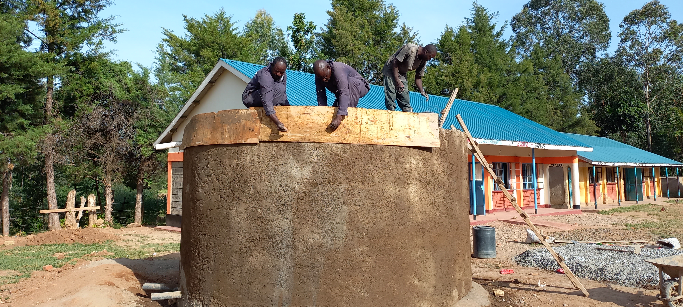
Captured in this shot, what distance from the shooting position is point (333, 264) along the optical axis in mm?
4199

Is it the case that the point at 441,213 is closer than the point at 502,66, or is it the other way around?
the point at 441,213

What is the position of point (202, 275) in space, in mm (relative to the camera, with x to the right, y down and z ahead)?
(-1392, 1217, 4504)

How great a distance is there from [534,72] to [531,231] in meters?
31.4

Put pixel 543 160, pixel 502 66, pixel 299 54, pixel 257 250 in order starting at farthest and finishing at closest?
pixel 502 66
pixel 299 54
pixel 543 160
pixel 257 250

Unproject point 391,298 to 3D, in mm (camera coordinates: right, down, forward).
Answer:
(483, 1398, 4332)

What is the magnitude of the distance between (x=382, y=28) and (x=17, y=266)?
24.7 m

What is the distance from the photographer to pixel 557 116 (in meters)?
36.1

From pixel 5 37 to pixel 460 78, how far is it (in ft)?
74.5

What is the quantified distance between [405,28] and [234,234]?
90.3ft

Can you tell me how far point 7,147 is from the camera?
12.2 metres

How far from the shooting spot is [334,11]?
28.6 m

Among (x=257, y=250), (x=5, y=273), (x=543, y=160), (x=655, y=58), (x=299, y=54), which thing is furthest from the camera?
(x=655, y=58)

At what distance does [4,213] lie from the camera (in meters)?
13.8

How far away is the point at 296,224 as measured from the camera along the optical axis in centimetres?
422

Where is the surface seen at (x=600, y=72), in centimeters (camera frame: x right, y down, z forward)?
(2348, -733, 4088)

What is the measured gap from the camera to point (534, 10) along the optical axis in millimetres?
45938

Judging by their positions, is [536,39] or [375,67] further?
[536,39]

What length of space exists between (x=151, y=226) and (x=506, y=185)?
13.5 m

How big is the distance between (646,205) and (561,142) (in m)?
8.26

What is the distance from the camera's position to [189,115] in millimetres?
14930

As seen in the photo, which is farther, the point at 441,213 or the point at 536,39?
the point at 536,39

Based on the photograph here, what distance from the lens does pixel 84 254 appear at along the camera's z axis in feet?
31.7
